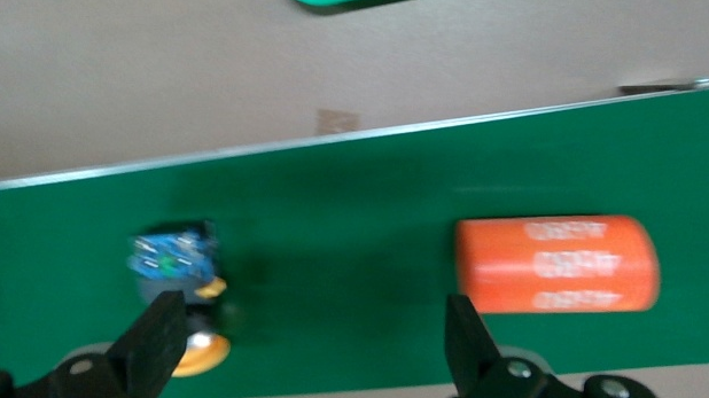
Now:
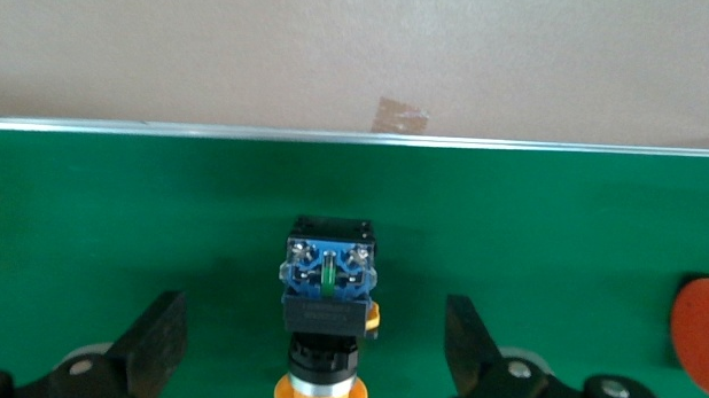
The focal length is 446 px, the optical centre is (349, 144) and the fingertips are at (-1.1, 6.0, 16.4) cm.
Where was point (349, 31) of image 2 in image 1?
[280, 62]
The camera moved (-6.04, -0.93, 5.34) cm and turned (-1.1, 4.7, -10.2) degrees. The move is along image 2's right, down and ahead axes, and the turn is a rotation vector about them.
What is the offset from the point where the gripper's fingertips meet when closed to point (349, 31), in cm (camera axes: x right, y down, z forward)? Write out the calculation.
Same point in image 1: (280, 62)
Lens distortion: small
With the camera's turn undone = (280, 62) rotated by (1.1, -4.7, 10.2) degrees = (259, 37)
Parallax in x = 259 - 349 = -90 px
Pixels from centre = 259 - 349 = -90 px
Depth = (focal length · move right - pixels from centre · move ahead) / parallax = (446 · (-6.04) - (-90) · 5.34) / (-90) = (-2693.84 - (-480.6)) / (-90) = -2213.24 / (-90) = 24.6 cm
Right of the camera = (x - centre x) · depth / focal length = (349 - 349) · 24.6 / 446 = 0.0 cm
Down from the camera = (y - centre y) · depth / focal length = (31 - 144) · 24.6 / 446 = -6.2 cm
Offset = (right, down, depth) - fingertips = (0.0, -6.2, 24.6) - (-1.1, 6.0, 16.4) = (1.1, -12.2, 8.2) cm
Between the fingers? no
